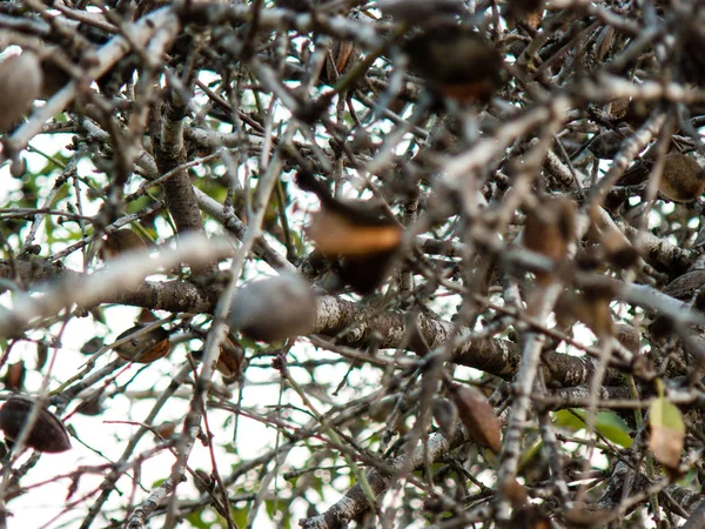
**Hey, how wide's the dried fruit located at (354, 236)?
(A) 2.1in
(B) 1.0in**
B

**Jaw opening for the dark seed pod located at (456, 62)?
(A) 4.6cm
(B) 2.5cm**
B

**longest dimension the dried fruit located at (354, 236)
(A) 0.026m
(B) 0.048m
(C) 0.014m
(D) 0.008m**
B

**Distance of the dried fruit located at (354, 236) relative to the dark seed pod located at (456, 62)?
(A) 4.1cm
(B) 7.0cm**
B

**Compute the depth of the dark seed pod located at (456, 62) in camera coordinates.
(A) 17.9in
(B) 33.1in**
A

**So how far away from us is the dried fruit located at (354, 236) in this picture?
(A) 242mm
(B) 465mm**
B

